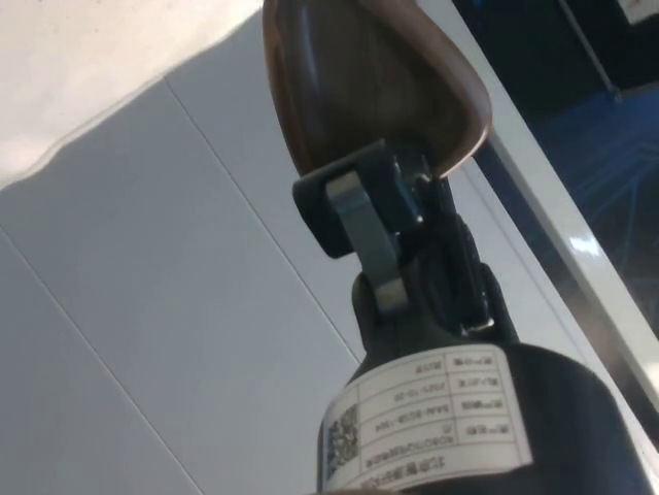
the point at (128,476) camera range: 1.21 m
the point at (471,186) depth (from camera): 1.20 m
viewer distance to the point at (12,448): 1.16 m
